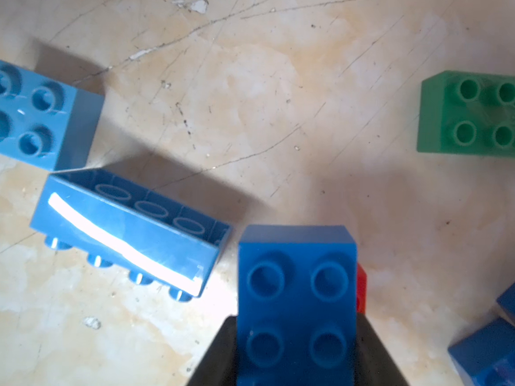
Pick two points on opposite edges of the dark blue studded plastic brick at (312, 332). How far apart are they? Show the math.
Physical size ≈ 3.0 cm
Opposite edges: (237, 332), (355, 333)
Apparent size = √((355 − 237)² + (333 − 332)²) = 118 px
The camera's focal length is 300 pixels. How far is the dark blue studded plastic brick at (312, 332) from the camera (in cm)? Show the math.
Distance from the camera = focal length × physical size ÷ apparent size = 300 × 3.0 ÷ 118 = 7.6 cm
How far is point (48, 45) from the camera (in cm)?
12.9
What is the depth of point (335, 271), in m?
0.08
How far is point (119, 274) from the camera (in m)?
0.14
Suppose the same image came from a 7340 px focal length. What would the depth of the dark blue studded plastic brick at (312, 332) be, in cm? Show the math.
Distance from the camera = focal length × physical size ÷ apparent size = 7340 × 3.0 ÷ 118 = 186.6 cm
